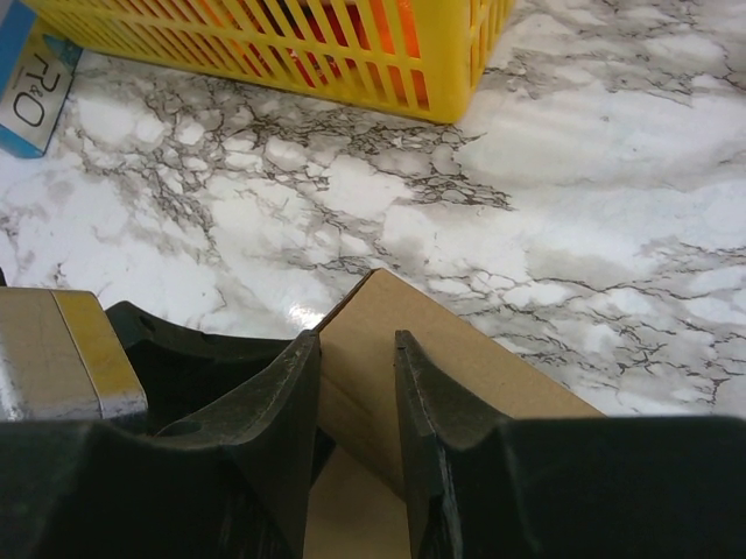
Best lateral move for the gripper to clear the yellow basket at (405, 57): left.
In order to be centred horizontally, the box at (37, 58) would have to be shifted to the right.
